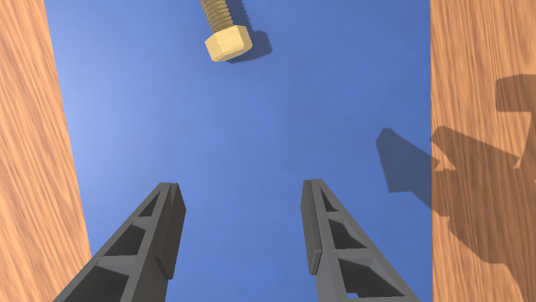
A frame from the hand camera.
[request] Along the direction of approach, how far does the bolt lie ahead of the tips?
[reply] 6.6 inches
[request] Distance, please: fingertips to point <347, 63>.
[reply] 8.7 inches
[request] Does the ray from the fingers go within 0.5 inches of the bolt?
[reply] No
[request] What's the remaining forward stroke to point <115, 78>?
[reply] 6.6 inches
